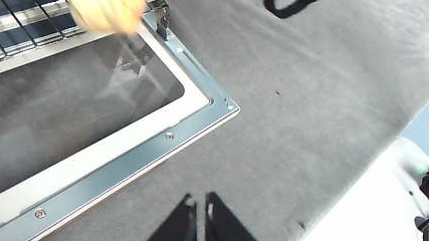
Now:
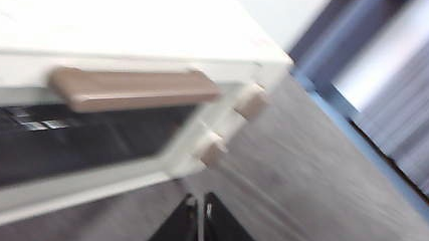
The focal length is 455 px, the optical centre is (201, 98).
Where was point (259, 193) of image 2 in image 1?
[254, 8]
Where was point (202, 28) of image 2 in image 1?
out of view
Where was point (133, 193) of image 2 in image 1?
hidden
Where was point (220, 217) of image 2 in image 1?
on the gripper
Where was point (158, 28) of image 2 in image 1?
out of view
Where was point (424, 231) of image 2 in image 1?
out of view
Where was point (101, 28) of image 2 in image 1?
out of view
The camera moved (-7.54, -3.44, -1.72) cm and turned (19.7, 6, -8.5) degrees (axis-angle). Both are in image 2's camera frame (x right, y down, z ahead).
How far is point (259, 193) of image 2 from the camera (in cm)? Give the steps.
Match in image 1: (254, 8)
Lens distortion: small
Without the rotation = (254, 8) rotated by (-19.7, -6, 8.5) degrees = (207, 171)
Shift in x = 207 − 259 = -52 px
Pixels from centre = 207 − 201 = 6 px
Depth = (focal length × move right − pixels from centre × move ahead) ÷ shift = (455 × (-7.54) − 6 × (-1.72)) ÷ (-52) = (-3430.7 − (-10.32)) ÷ (-52) = -3420.38 ÷ (-52) = 65.8 cm
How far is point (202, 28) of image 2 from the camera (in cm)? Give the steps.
Match in image 1: out of view, so can't triangulate
Depth ≈ 37.9 cm
